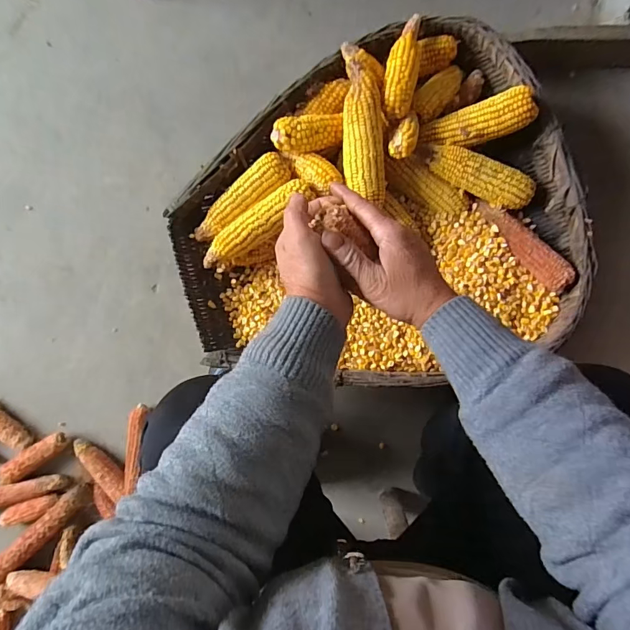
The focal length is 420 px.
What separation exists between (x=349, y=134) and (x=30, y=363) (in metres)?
0.682

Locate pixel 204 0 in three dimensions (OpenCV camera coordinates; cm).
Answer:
(-20.8, -59.0, 77.8)

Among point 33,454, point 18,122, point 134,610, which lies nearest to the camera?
point 134,610

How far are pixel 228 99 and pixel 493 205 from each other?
1.691ft

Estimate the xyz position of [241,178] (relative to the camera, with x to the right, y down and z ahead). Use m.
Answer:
(-0.115, -0.211, 0.644)

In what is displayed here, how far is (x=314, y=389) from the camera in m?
0.310

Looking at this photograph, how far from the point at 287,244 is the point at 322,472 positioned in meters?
0.505

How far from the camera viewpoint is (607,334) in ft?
2.617

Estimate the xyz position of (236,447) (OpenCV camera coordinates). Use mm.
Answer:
(-52, 88, 274)

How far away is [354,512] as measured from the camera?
0.707 m

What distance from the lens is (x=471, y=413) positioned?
302mm

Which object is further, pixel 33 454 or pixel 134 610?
pixel 33 454

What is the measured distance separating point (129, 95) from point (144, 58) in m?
0.076

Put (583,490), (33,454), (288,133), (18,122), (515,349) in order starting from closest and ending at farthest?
(583,490) < (515,349) < (288,133) < (33,454) < (18,122)

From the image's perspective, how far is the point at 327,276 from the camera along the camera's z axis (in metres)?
0.325

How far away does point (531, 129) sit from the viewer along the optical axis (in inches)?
24.65

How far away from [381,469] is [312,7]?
2.726ft

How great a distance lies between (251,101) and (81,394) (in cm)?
62.2

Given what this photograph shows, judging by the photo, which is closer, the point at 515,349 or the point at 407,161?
the point at 515,349

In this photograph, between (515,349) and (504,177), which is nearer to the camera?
(515,349)

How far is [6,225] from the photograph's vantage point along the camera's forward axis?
30.16 inches

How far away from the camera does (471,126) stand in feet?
1.988

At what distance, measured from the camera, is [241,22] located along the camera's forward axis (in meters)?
0.774
